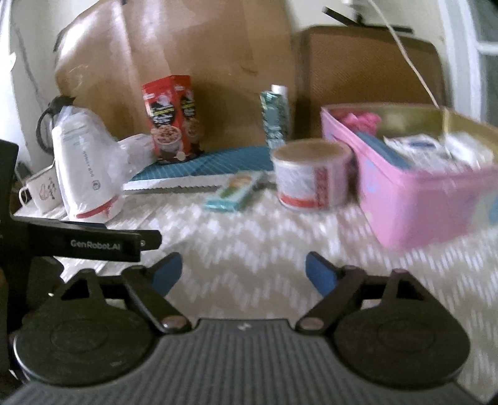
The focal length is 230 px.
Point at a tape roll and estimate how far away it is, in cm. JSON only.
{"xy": [311, 174], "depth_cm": 20.2}
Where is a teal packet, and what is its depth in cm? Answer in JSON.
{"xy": [236, 193], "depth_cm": 26.1}
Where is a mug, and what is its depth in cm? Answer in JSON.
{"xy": [43, 190], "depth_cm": 35.8}
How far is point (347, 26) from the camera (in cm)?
35.0
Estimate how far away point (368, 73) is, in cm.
36.9
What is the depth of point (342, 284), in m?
0.075
